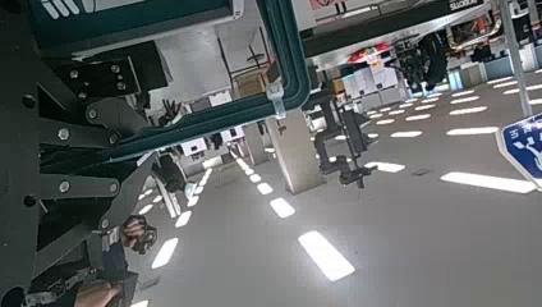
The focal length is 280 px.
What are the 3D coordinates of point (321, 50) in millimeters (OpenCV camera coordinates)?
(250, -547, 1422)

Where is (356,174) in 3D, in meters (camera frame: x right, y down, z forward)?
(0.555, 0.119, 1.854)

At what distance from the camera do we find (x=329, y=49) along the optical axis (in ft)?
4.683

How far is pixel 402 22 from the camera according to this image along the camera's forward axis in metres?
1.502

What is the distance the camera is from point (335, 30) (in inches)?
56.86

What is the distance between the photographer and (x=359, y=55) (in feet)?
5.605

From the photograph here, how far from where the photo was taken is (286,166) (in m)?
5.499

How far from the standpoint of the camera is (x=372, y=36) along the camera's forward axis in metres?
1.468

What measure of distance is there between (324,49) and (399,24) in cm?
46.2

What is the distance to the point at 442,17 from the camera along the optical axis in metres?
1.535

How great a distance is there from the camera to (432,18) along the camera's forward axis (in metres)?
1.521

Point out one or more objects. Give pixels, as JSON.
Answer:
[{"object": "teal handle", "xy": [288, 70]}]
